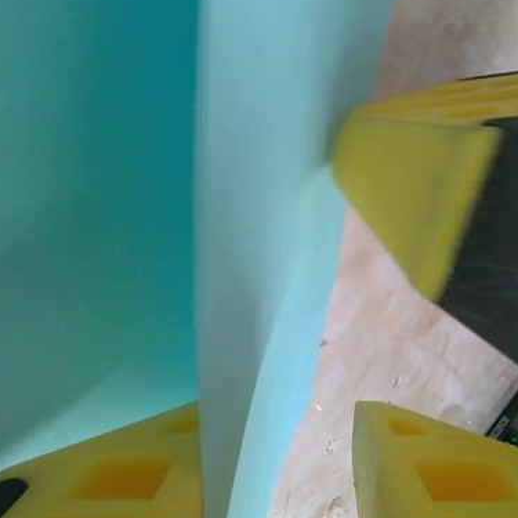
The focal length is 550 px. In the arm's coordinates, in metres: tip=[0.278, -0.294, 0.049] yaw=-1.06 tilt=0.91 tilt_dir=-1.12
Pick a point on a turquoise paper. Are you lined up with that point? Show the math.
Turquoise paper: at (86, 340)
Where the gripper would land if lowered straight down: (213, 373)
Gap right in the image ≈ -0.016 m
Gap up in the image ≈ 0.011 m
Image right, in the arm's axes = (cos(yaw), sin(yaw)) = (cos(-1.06), sin(-1.06)) = (0.489, -0.872)
Image up, in the arm's axes = (-sin(yaw), cos(yaw)) = (0.872, 0.489)
Move = gap right × image right + gap up × image up = -0.016 × (0.489, -0.872) + 0.011 × (0.872, 0.489) = (0.002, 0.019) m
Target = tip + move = (0.278, -0.294) + (0.002, 0.019) = (0.280, -0.275) m
Length of the move = √(0.002² + 0.019²) = 0.019 m
Lined up (within 0.02 m)? 0.019 < 0.02, so yes
